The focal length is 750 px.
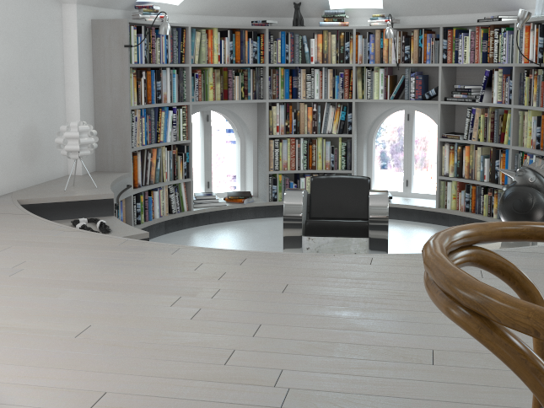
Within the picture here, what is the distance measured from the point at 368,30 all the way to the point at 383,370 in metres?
6.22

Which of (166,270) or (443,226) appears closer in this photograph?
(166,270)

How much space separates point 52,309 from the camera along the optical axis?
2.99 metres

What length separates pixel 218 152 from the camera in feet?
89.8

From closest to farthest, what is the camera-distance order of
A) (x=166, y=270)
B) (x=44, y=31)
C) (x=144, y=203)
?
(x=166, y=270) → (x=44, y=31) → (x=144, y=203)

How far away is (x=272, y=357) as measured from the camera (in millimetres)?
2509

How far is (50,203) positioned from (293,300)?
9.70ft

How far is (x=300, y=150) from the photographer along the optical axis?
26.7 ft

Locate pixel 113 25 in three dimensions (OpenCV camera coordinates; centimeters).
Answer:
(-140, -157, 652)

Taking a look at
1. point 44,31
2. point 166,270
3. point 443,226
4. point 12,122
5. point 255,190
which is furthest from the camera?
point 255,190

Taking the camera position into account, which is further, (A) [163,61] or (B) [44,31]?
(A) [163,61]

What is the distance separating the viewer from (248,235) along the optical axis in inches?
288

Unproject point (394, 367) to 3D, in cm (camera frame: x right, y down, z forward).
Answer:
(39, 52, 242)

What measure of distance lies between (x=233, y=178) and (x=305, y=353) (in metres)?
25.6

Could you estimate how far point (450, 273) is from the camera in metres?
0.85

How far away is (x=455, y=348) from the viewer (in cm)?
258

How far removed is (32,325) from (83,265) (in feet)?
2.72

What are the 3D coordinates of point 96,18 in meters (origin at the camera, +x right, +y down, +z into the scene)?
(-1.58, -1.67, 6.65)

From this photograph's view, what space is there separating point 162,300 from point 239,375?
2.71 ft

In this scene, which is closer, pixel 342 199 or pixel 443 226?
pixel 342 199

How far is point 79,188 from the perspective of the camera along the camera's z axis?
19.2ft

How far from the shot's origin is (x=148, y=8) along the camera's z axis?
697 cm

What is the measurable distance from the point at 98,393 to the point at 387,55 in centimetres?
618
